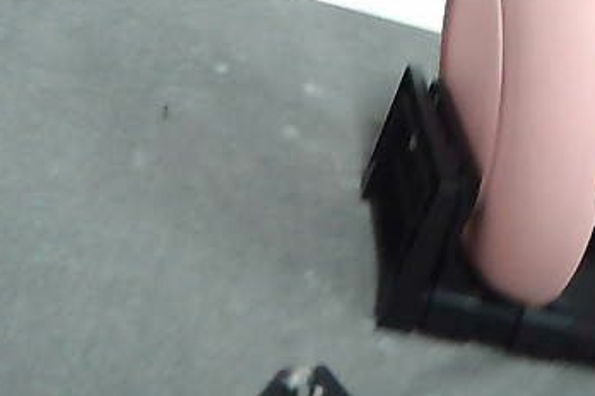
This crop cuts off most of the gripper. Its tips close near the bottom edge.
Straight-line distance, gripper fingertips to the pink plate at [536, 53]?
18.6 centimetres
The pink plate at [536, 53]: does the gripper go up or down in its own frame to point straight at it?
up
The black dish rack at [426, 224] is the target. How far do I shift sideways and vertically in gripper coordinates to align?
5.0 centimetres right; 4.8 centimetres down
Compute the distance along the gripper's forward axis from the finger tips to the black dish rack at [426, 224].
19.4 centimetres
